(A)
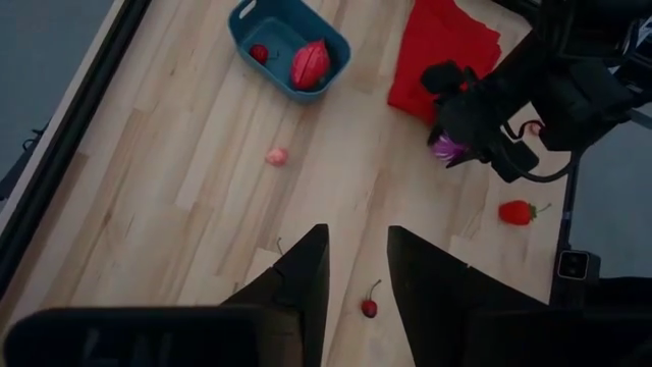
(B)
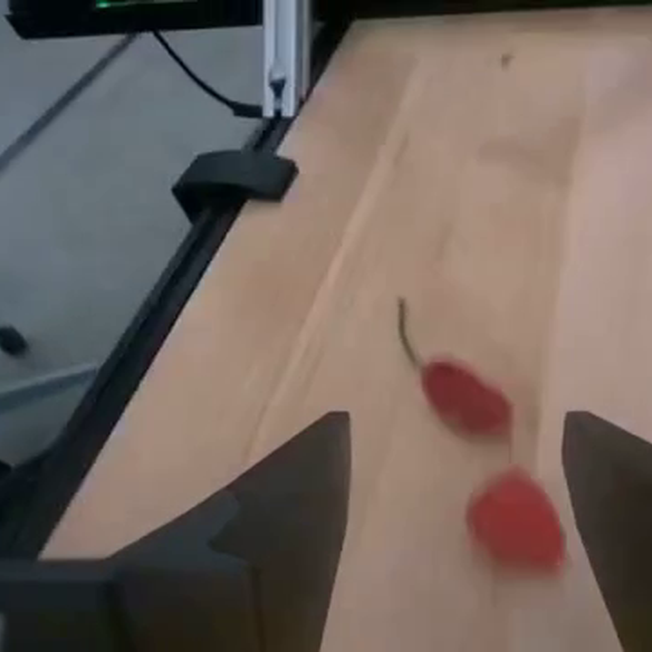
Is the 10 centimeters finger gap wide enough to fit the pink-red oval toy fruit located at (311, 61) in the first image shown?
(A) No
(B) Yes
B
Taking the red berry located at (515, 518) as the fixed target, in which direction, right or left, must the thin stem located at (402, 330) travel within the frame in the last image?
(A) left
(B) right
B
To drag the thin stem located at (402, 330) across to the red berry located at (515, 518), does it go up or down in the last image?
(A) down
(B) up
A
